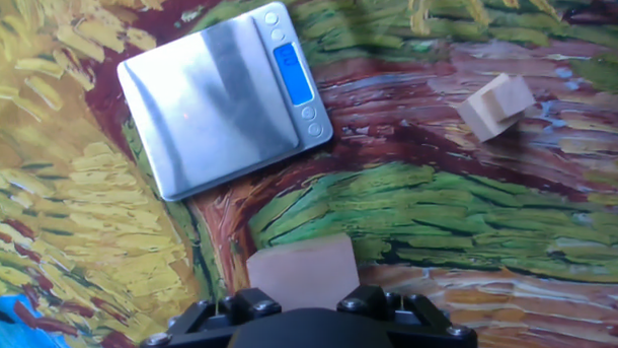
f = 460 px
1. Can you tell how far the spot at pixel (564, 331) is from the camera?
about 299 mm
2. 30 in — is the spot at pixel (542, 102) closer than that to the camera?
yes
